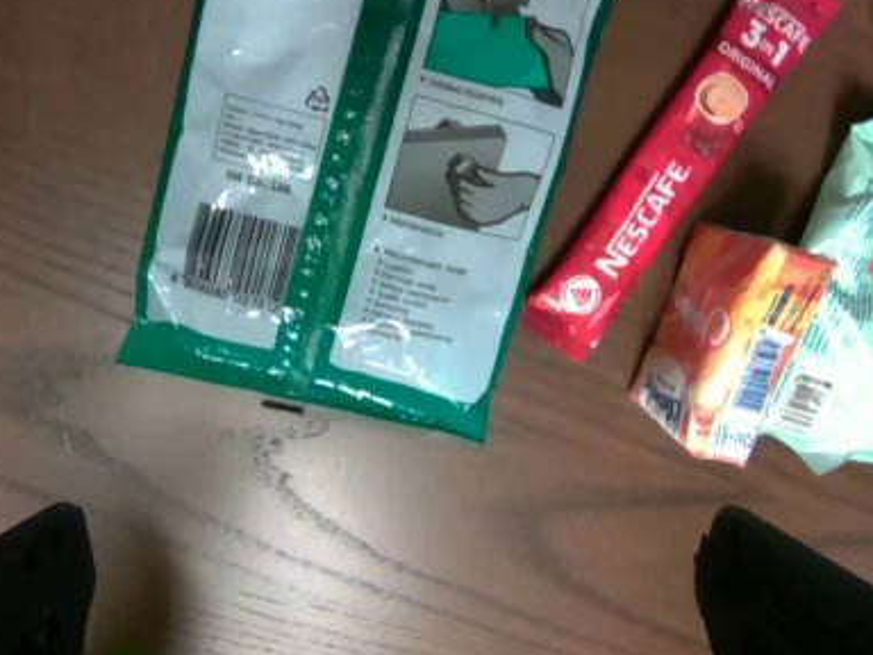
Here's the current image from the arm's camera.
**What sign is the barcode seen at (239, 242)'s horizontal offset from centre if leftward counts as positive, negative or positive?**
positive

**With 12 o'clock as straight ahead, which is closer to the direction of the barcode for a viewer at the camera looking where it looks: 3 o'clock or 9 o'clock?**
9 o'clock

